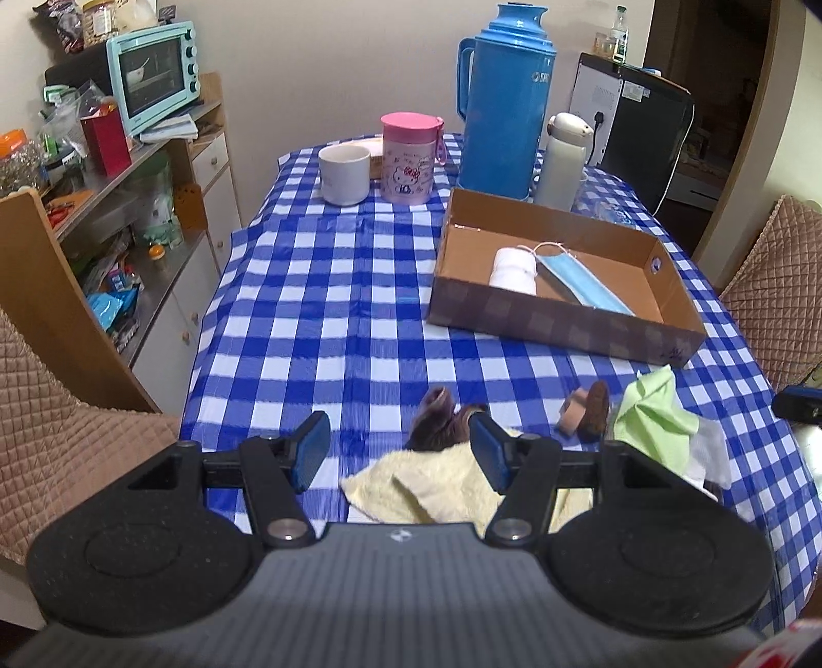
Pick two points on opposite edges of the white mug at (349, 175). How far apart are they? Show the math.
Physical size ≈ 7.6 cm
Edges: (320, 175), (369, 175)
Size in pixels = 369 − 320 = 49 px
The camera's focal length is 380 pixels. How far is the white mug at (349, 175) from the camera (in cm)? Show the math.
Distance from the camera = focal length × physical size ÷ size in pixels = 380 × 7.6 ÷ 49 = 58.9 cm
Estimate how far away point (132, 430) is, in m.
0.623
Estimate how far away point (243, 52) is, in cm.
94.9
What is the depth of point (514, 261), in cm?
46.8
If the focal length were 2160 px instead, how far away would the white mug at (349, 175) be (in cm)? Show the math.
Distance from the camera = focal length × physical size ÷ size in pixels = 2160 × 7.6 ÷ 49 = 335.0 cm
